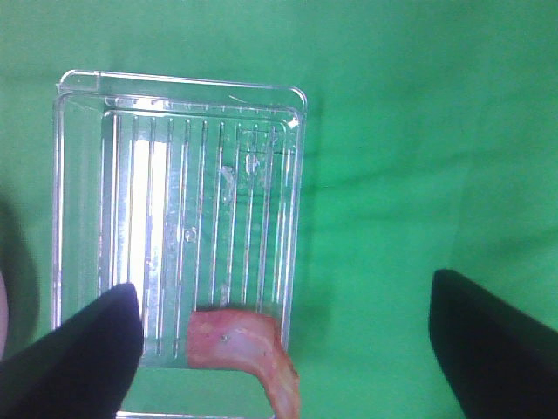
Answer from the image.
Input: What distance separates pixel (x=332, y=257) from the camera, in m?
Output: 0.30 m from the camera.
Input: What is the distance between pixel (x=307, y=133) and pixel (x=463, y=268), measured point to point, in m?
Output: Approximately 0.14 m.
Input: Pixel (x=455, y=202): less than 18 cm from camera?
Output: no
